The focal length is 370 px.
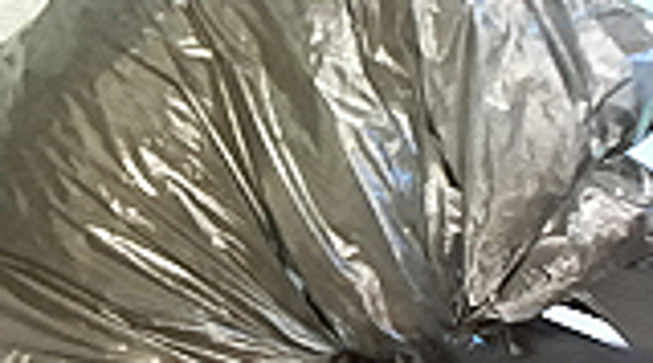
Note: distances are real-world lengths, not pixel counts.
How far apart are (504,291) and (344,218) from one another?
5.9cm

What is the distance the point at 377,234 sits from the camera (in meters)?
0.121

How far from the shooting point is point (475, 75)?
0.401ft

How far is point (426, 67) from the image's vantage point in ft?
0.403

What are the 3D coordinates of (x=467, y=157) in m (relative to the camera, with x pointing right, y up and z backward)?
(0.046, 0.008, -0.122)

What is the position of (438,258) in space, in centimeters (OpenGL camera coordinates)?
(3.7, -2.6, -12.3)

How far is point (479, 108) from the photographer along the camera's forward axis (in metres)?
0.122

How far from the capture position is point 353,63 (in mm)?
122

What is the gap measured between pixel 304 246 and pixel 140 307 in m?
0.060

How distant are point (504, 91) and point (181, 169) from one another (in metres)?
0.111

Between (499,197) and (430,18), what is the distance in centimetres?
6.3

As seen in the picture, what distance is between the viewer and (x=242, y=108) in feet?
0.411

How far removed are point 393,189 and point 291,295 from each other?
5.0 cm

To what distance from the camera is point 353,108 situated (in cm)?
12.1

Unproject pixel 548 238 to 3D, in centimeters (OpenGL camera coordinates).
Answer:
(7.6, -2.0, -12.7)

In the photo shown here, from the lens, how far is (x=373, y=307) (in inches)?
4.82

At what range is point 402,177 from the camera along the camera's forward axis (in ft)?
0.398

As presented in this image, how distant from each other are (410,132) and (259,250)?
0.065 metres
